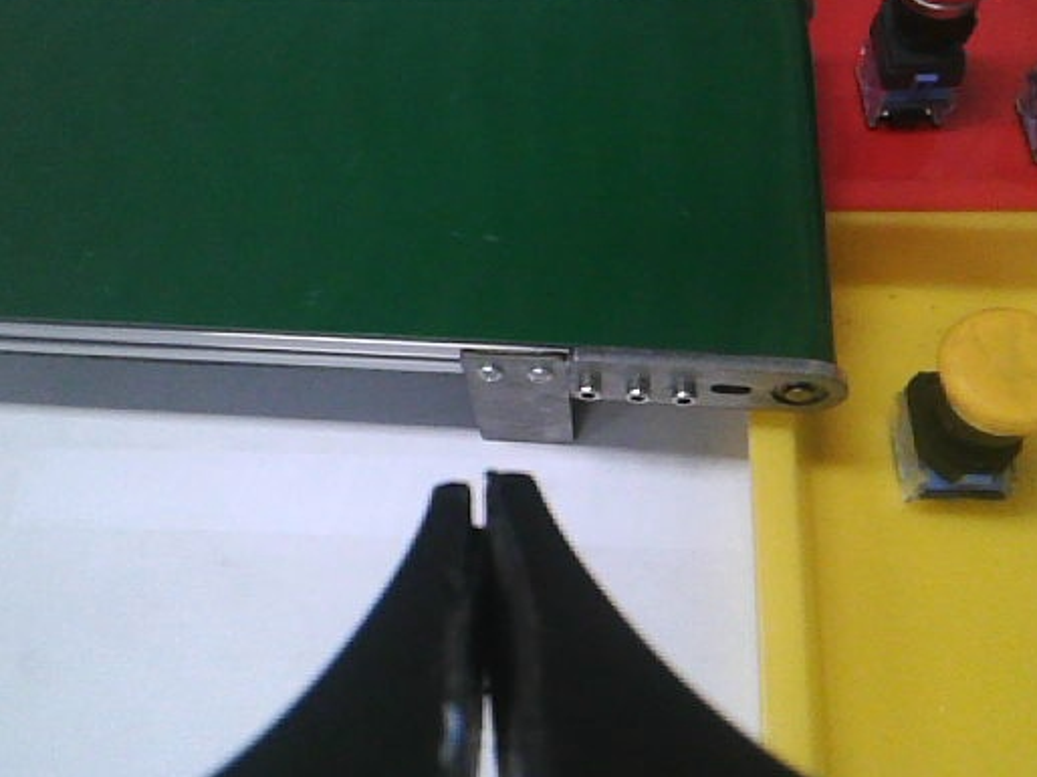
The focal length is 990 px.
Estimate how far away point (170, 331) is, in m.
0.32
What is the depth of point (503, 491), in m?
0.11
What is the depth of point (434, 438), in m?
0.37
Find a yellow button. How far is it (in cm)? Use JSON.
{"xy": [1013, 374], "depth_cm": 27.3}
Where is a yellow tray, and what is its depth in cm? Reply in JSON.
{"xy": [947, 640], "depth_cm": 31.0}
